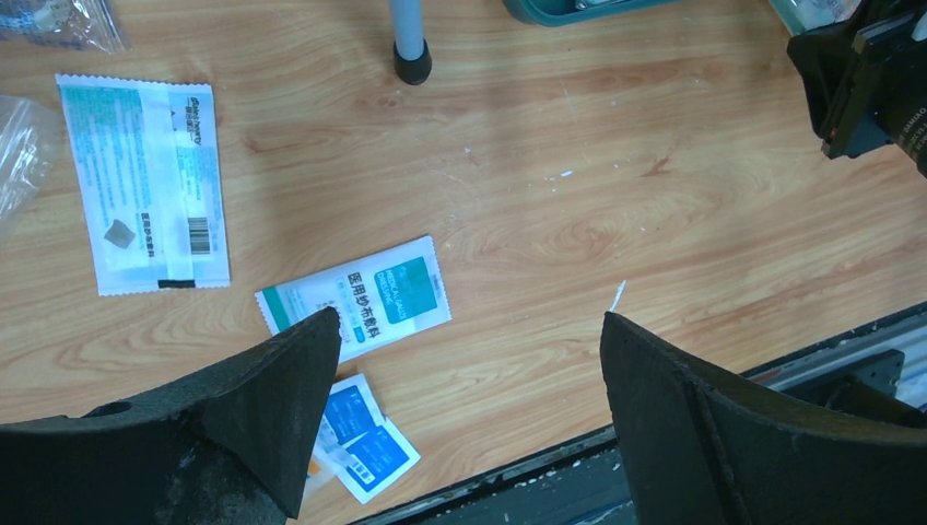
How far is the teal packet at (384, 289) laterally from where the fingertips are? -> left by 5.1 cm
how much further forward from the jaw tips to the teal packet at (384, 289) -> 8.7 cm
